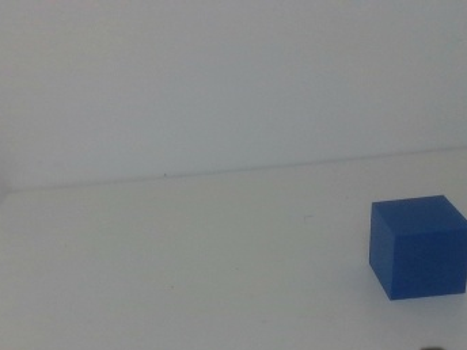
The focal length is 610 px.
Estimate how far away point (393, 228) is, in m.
0.385
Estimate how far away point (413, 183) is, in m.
0.558
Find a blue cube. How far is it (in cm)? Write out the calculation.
Pixel: (420, 228)
Opposite edges: (417, 199), (426, 296)
Apparent size = √((426 - 417)² + (296 - 199)²) = 97 px
True size ≈ 6.5 cm
Distance from the camera = focal length · true size / apparent size = 610 · 6.5 / 97 = 40.9 cm
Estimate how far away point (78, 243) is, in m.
0.522
